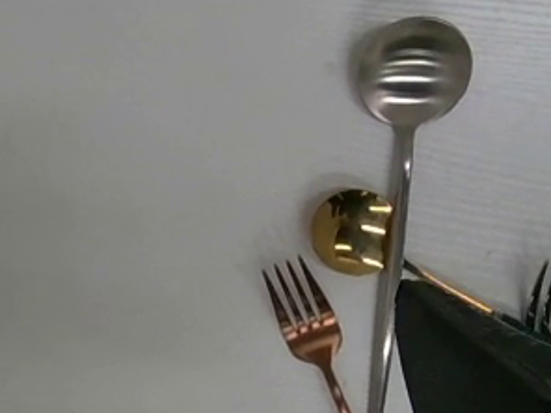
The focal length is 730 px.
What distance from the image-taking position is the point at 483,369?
106mm

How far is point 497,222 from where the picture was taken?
35.1cm

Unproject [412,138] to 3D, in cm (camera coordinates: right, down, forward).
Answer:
(6.2, -3.1, 34.1)

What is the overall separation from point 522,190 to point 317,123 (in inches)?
3.93

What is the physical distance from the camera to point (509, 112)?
1.124 feet

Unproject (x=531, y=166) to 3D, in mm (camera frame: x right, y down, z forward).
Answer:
(117, -18, 347)

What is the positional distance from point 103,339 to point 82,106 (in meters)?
0.114

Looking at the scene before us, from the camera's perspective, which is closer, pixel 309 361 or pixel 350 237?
pixel 350 237

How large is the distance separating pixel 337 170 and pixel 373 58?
0.179ft

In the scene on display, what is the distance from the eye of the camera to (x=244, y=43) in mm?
332

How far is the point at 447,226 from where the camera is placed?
13.79 inches

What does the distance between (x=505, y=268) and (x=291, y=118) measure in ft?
0.407

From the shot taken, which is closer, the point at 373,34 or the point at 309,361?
the point at 373,34

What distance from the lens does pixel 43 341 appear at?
0.353m

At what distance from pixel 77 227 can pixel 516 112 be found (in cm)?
21.1

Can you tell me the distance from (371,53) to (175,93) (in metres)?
0.089

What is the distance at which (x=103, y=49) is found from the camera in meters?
0.330

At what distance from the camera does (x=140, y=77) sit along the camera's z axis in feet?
1.092

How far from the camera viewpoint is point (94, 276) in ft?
1.142

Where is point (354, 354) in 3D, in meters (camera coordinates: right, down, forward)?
(0.038, 0.072, 0.360)
